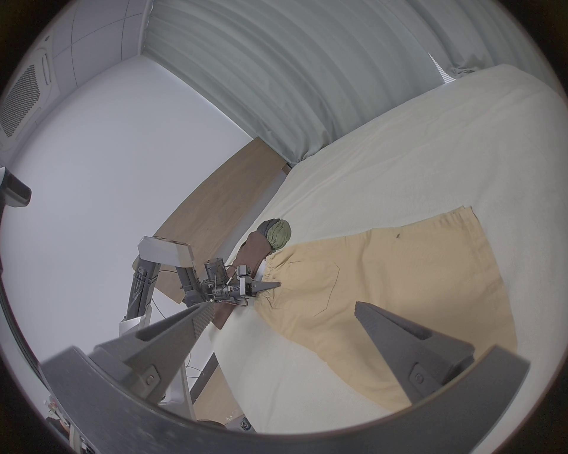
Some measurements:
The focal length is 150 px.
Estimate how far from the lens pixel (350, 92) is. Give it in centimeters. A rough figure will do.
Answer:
76
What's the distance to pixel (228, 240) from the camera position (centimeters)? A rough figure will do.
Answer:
106
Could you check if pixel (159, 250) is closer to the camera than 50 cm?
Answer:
Yes.
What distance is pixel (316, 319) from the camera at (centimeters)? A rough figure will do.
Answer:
24
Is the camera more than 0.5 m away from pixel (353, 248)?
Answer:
No.
